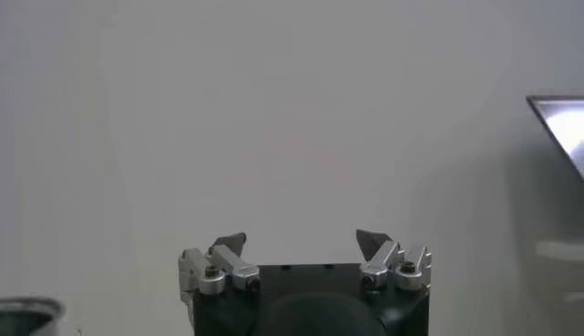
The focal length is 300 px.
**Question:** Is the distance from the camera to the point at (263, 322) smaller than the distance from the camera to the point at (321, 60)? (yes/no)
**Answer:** yes

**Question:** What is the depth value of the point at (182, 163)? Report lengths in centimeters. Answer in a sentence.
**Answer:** The estimated depth of the point at (182, 163) from the camera is 49.6 centimetres.

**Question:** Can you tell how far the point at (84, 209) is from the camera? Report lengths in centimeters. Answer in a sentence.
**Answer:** The camera sees the point at (84, 209) at a depth of 48.2 centimetres.

